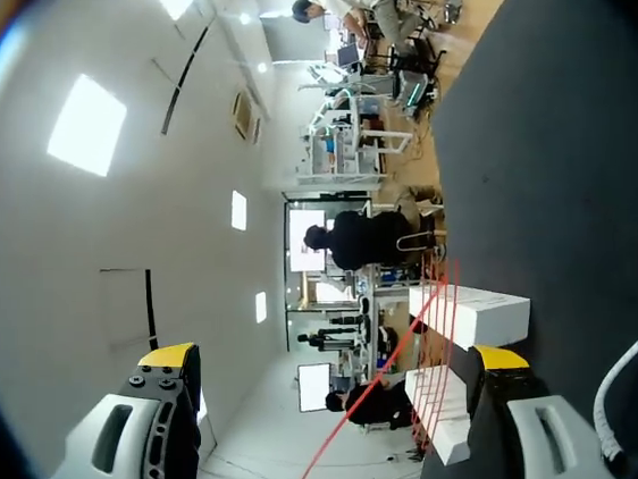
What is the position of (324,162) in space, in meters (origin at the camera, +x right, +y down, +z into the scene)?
(0.093, -1.581, 4.771)

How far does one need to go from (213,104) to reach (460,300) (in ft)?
11.396

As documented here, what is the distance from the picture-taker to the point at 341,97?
233.4cm

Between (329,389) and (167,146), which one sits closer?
(167,146)

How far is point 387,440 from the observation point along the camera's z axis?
219.1 cm

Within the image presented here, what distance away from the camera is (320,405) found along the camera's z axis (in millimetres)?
2246

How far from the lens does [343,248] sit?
165.4 centimetres

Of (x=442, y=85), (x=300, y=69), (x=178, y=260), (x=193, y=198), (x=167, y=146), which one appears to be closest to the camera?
(x=442, y=85)

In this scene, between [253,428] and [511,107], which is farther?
[253,428]

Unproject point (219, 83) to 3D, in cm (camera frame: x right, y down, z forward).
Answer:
(-145.8, -223.5, 268.7)

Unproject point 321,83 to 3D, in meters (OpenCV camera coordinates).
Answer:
(0.006, -1.997, 2.596)

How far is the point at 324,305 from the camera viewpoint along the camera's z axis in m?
5.864

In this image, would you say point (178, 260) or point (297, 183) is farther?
point (297, 183)

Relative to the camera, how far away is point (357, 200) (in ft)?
18.108

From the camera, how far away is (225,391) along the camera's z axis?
9.178 feet

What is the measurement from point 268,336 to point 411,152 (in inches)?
188.00

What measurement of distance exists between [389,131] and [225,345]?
14.596 ft

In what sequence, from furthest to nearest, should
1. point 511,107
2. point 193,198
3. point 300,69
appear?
point 300,69
point 193,198
point 511,107

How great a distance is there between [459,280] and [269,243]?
212.36 inches

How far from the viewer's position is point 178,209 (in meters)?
2.196

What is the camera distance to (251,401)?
337.7 centimetres

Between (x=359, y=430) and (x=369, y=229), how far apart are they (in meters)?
2.884

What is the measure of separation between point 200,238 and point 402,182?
2901 mm
